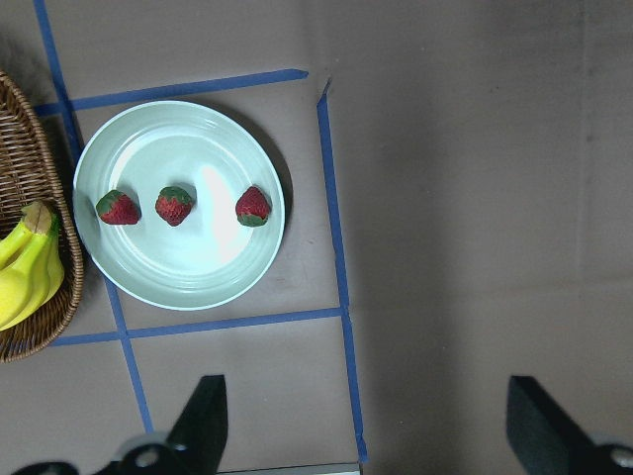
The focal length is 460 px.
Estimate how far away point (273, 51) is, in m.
0.409
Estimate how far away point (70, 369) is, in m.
0.493
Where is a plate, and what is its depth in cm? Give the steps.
Position in the image: (168, 277)
Endpoints: (74, 205), (284, 205)
Size in the image = 284 - 74 = 210 px
True size ≈ 19.6 cm
Depth = focal length * true size / size in the image = 460 * 19.6 / 210 = 42.9 cm
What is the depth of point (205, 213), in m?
0.445
